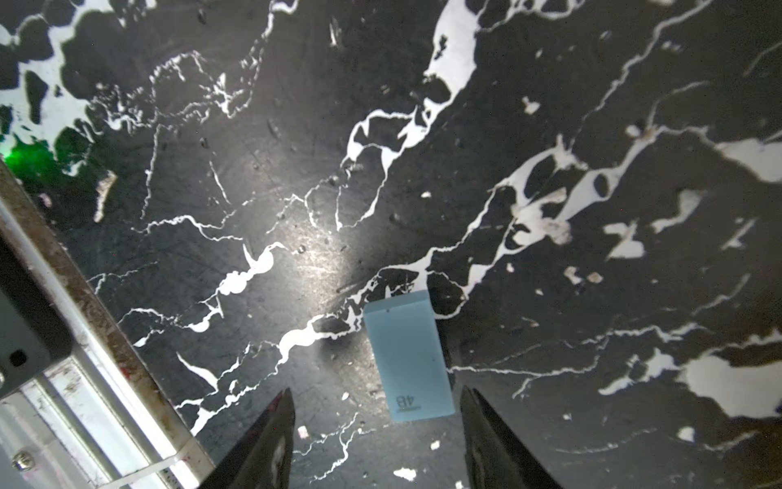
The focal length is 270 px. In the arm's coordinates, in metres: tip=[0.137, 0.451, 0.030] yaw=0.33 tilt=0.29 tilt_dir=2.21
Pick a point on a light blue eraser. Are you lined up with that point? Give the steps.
Light blue eraser: pixel (397, 318)
Spot straight below the gripper: (383, 386)
Offset right in the image ≈ 0.006 m
Offset up in the image ≈ 0.026 m
Image right, in the arm's axes = (cos(yaw), sin(yaw)) = (cos(0.33), sin(0.33)) = (0.946, 0.324)
Image up, in the arm's axes = (-sin(yaw), cos(yaw)) = (-0.324, 0.946)
Move = offset right × image right + offset up × image up = 0.006 × (0.946, 0.324) + 0.026 × (-0.324, 0.946) = (-0.003, 0.027) m
Goal = tip + move = (0.137, 0.451) + (-0.003, 0.027) = (0.134, 0.478) m
Length of the move = √((-0.003)² + 0.027²) = 0.027 m
Lined up (within 0.02 m)? 0.027 ≥ 0.02, so no
